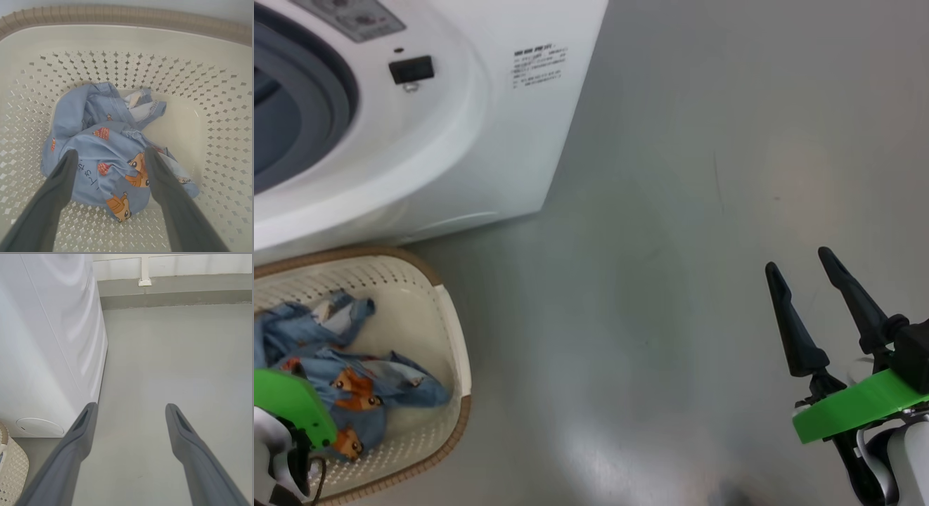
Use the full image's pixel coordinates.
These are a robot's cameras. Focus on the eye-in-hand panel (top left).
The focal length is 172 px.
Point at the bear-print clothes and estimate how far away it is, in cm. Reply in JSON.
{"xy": [89, 140], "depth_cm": 21.2}
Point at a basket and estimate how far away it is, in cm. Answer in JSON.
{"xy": [137, 17], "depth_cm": 12.8}
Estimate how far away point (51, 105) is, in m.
0.252
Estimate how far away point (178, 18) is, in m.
0.124
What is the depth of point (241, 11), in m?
0.109
